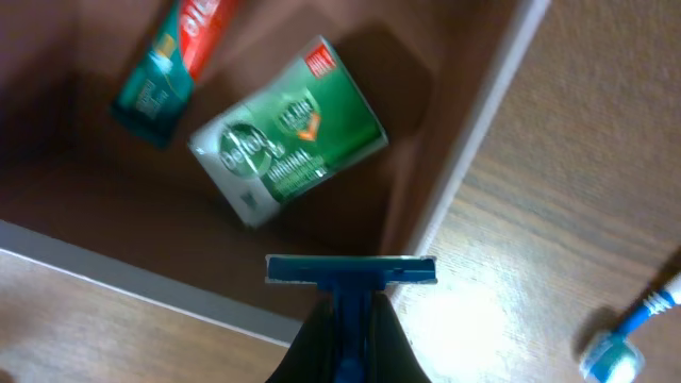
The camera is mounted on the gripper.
Range to point column 620, row 253 (mm)?

202

Guess how far point column 444, row 310 is from the lens. (in mm)

228

Is the distance from the camera to point column 331, row 39 greater than the distance to point column 509, row 288?

no

Checking: how far is point column 554, row 123 from my camera right now (mm)?

180

